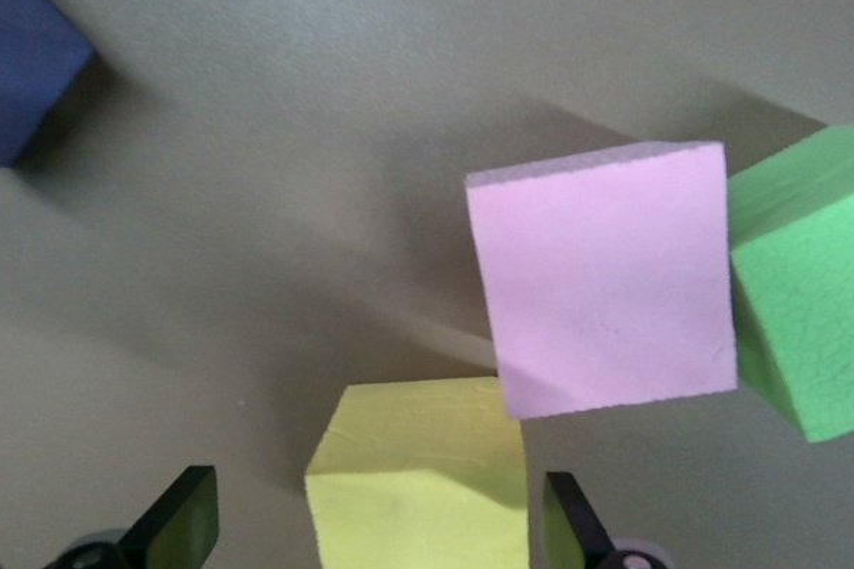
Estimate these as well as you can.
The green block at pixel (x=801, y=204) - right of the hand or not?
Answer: Yep.
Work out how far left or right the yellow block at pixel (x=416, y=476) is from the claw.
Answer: The sideways correction needed to align the end effector with the yellow block at pixel (x=416, y=476) is 0.011 meters right.
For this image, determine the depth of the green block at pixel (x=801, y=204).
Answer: Looking through the camera, the green block at pixel (x=801, y=204) is about 0.136 meters away.
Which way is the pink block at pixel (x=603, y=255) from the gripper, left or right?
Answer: Measured against the claw, the pink block at pixel (x=603, y=255) lies right.
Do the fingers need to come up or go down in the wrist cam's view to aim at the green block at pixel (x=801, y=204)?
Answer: In this camera frame, the fingers aim at the green block at pixel (x=801, y=204) once they move up.
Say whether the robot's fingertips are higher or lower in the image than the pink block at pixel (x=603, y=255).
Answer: In the image, the robot's fingertips appear lower than the pink block at pixel (x=603, y=255).
